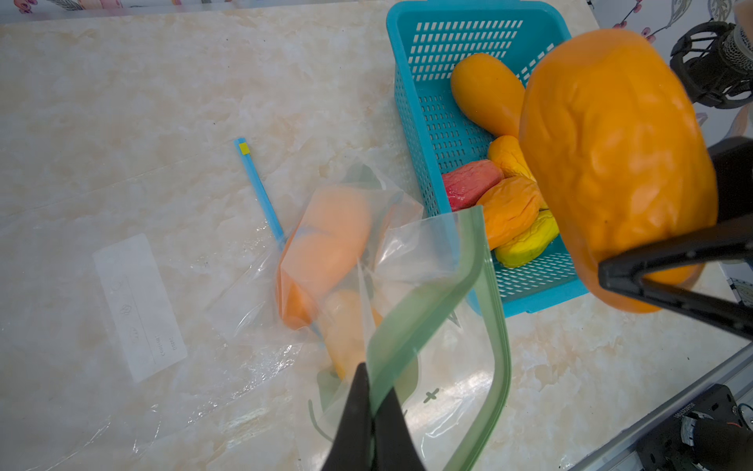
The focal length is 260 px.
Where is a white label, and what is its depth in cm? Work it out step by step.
Pixel: (142, 313)
Edges: (117, 242), (161, 369)
Span in pixels = √((161 − 117)² + (369 − 242)²) = 134 px
Actual span ≈ 13.6 cm
Depth = focal length × actual span / span in pixels = 260 × 13.6 / 134 = 26.4 cm
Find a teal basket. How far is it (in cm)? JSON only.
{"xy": [437, 31], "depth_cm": 34.0}
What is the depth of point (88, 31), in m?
0.33
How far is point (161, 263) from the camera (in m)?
0.29
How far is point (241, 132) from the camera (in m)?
0.34
